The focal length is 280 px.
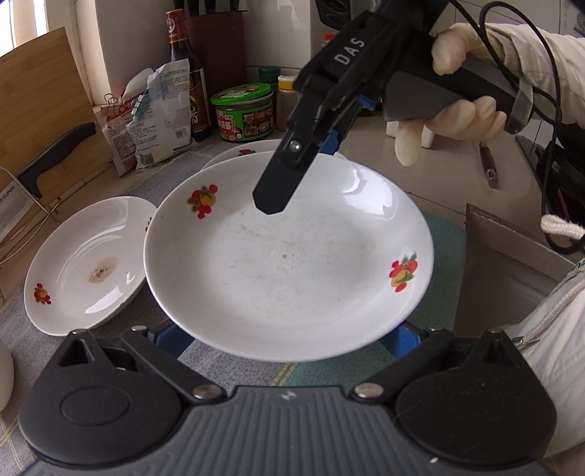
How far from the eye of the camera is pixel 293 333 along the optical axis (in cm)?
12.8

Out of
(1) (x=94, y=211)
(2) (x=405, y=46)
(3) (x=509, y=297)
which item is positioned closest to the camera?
(2) (x=405, y=46)

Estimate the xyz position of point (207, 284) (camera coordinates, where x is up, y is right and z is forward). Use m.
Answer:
(-0.026, -0.047, 0.148)

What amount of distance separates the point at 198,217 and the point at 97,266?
157mm

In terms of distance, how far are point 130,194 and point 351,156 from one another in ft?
1.066

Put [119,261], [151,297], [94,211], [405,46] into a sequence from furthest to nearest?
[94,211] → [119,261] → [151,297] → [405,46]

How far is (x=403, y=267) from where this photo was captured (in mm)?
144

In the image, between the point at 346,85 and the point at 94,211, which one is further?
the point at 94,211

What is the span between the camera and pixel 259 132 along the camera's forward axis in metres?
0.422

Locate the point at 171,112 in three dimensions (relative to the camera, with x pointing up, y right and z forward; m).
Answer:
(0.193, -0.184, 0.363)

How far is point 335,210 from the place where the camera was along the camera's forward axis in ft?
0.649

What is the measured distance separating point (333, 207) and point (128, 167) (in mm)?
357

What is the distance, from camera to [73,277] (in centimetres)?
22.3

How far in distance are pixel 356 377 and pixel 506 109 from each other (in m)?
0.213

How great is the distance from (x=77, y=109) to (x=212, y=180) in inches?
11.06

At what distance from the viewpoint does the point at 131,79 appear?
35.2 centimetres

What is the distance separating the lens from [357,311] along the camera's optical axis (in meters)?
0.139

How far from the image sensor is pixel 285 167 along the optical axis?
0.124 metres

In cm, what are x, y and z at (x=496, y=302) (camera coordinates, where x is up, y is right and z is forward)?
(-11.4, 37.1, 38.9)

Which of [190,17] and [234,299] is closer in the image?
[234,299]

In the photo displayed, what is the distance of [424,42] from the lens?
12.2cm

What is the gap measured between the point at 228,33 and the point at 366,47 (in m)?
0.430

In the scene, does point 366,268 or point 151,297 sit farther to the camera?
point 151,297
